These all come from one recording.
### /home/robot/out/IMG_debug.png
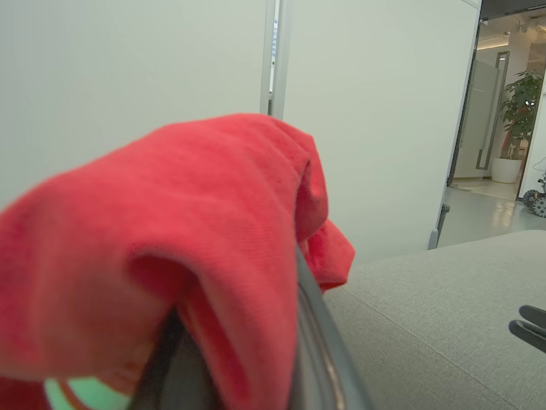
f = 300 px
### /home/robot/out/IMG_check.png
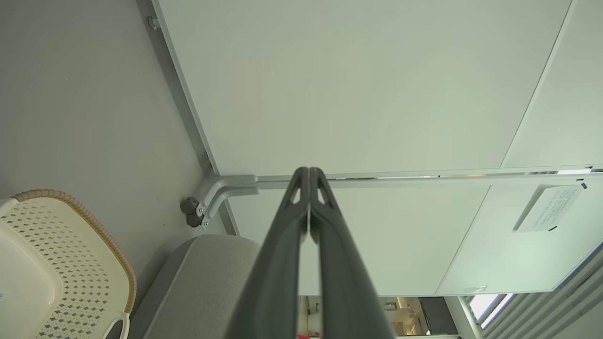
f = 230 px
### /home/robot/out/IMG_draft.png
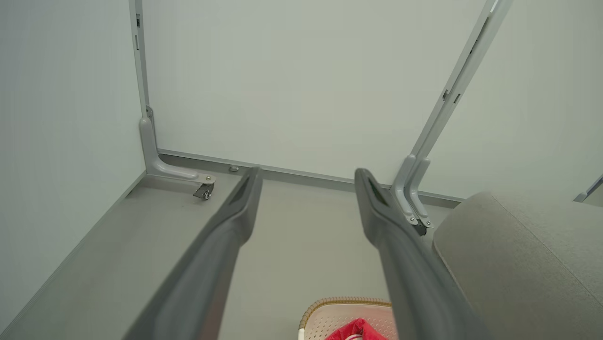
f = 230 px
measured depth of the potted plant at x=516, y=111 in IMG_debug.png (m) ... 4.42
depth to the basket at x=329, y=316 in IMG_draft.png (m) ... 0.45
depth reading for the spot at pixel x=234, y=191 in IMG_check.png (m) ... 1.00
